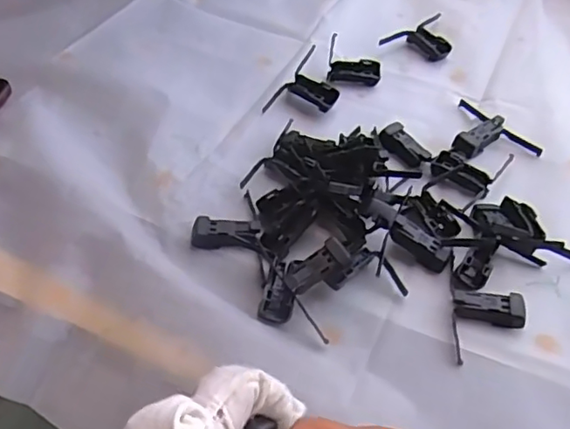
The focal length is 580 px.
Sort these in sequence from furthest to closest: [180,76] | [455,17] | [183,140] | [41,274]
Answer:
[455,17] → [180,76] → [183,140] → [41,274]

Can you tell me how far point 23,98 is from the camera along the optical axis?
0.503 meters

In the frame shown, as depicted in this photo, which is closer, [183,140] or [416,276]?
[416,276]

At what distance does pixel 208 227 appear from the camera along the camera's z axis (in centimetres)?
41.0

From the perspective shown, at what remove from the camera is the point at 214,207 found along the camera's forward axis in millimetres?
433

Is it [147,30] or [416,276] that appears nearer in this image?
[416,276]

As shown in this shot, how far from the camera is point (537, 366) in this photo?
36.1 cm

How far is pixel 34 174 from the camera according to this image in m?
0.435

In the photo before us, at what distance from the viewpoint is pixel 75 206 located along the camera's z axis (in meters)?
0.402

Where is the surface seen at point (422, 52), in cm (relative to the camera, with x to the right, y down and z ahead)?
(13.4, -15.7, 56.1)

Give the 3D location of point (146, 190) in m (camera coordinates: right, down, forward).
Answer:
(-0.106, -0.018, 0.441)

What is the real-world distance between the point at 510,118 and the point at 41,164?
0.389 m

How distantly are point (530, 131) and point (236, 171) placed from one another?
0.254 metres

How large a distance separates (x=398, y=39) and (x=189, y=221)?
293 mm

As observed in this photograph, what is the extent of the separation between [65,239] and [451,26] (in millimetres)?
423

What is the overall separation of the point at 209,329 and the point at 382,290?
0.122 meters

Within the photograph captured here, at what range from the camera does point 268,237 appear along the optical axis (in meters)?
0.410

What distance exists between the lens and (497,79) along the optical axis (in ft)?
1.766

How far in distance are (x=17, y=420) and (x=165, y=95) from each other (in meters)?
0.274

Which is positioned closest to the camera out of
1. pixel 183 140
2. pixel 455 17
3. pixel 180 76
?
pixel 183 140

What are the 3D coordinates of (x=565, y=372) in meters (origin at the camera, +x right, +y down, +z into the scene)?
(0.173, 0.098, 0.357)

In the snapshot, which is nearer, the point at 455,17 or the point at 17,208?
the point at 17,208

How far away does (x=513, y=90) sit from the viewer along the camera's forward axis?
0.528 metres
